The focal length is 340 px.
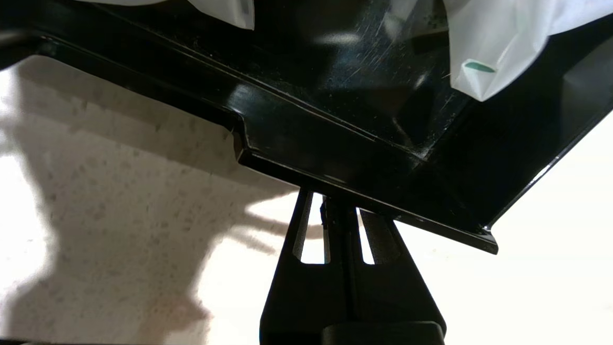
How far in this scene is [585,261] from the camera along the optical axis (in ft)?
0.75

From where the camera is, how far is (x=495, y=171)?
0.362ft

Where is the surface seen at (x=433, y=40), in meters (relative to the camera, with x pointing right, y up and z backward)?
(0.043, 0.045, -0.117)

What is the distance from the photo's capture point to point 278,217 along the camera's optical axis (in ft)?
0.52

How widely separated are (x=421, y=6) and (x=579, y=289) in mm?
256

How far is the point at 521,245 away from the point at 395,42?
0.533ft

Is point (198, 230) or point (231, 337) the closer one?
point (198, 230)

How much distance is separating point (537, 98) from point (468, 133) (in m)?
0.02

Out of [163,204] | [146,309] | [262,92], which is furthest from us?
[146,309]

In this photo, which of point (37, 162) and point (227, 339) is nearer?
point (37, 162)

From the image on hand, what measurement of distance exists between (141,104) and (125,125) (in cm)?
1.0

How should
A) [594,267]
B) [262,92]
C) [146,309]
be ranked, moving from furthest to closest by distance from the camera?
[594,267] → [146,309] → [262,92]

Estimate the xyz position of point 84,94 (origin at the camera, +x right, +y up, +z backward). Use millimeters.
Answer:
(-74, 26, -112)

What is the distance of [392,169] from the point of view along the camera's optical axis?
119 mm

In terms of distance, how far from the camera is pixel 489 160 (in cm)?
11.3

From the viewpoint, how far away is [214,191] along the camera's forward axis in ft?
0.47

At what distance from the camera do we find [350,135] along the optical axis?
0.12 metres

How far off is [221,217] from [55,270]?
79 mm

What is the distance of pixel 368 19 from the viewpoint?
11.0cm

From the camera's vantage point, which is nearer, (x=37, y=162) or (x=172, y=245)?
(x=37, y=162)

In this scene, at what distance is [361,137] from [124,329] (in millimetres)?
165

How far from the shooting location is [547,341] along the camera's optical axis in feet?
0.94

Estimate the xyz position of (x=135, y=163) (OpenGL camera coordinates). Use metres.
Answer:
(-0.066, 0.004, -0.129)
